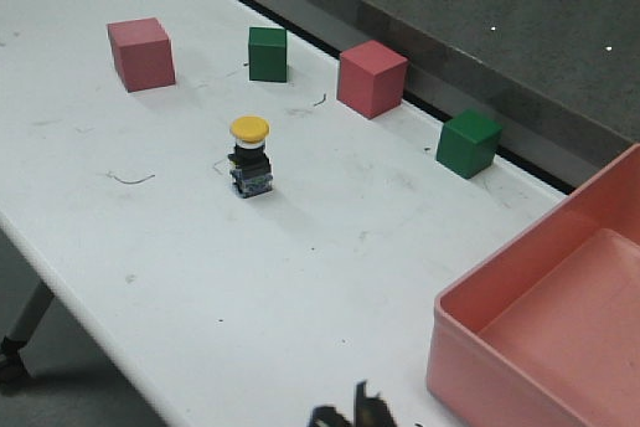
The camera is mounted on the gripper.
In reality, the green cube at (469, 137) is 6.5 cm wide.
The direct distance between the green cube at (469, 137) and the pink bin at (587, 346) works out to 25.6 cm.
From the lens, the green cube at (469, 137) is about 65.6 cm away.
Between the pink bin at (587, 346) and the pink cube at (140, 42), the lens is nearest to the pink bin.
